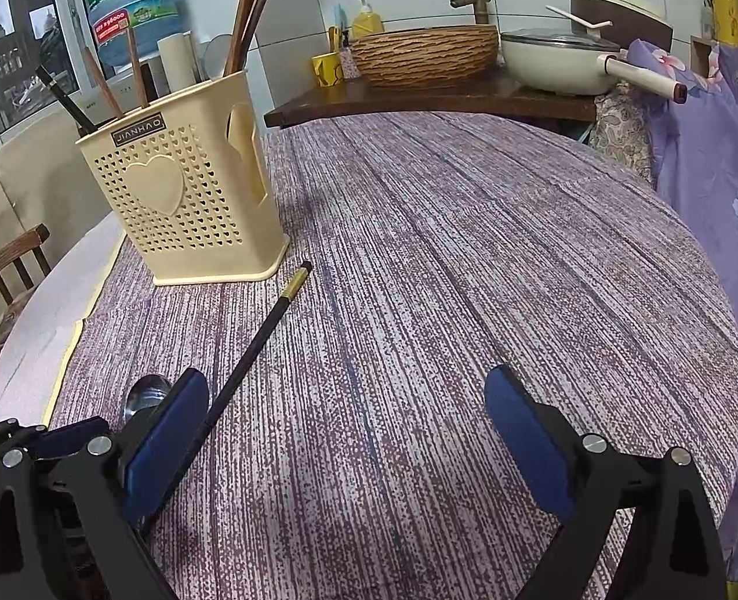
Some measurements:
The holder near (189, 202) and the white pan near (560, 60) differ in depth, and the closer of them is the holder.
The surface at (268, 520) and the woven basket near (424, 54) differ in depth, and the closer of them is the surface at (268, 520).
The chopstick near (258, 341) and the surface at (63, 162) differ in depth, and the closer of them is the chopstick near (258, 341).
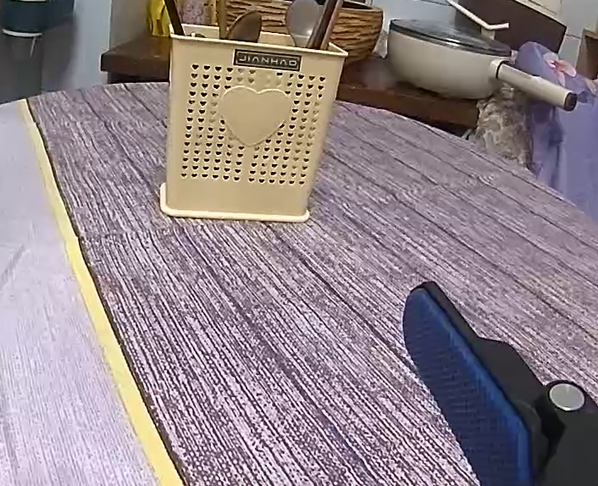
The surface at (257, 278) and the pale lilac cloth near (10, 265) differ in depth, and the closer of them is the pale lilac cloth near (10, 265).
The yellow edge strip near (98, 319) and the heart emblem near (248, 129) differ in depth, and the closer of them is the yellow edge strip.
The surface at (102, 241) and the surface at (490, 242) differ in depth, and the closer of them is the surface at (102, 241).
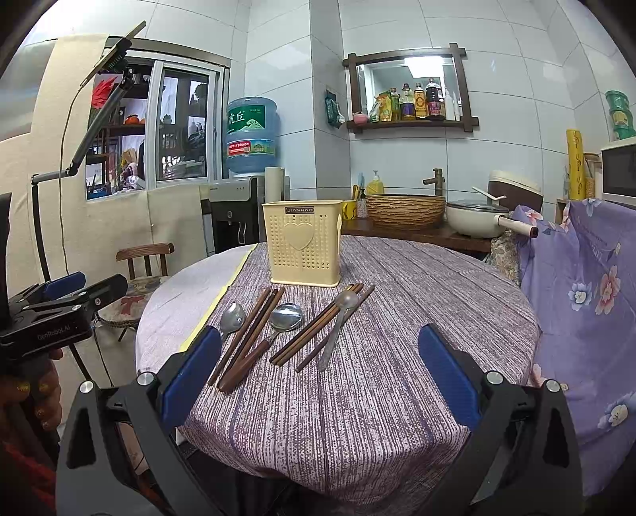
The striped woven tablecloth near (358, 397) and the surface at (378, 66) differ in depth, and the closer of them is the striped woven tablecloth near (358, 397).
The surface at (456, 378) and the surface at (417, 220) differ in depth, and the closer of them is the surface at (456, 378).
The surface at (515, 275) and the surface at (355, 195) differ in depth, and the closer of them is the surface at (515, 275).
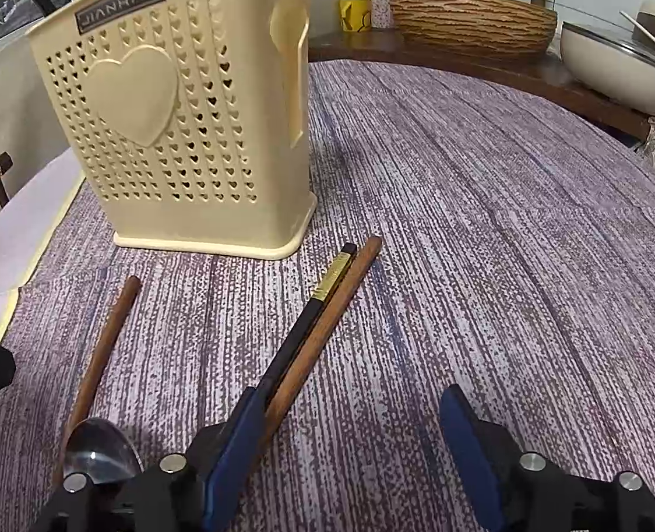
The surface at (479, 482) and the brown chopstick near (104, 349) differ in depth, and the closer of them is the surface at (479, 482).
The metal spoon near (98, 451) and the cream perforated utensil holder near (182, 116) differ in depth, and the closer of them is the metal spoon.
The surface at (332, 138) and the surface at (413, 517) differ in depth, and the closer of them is the surface at (413, 517).
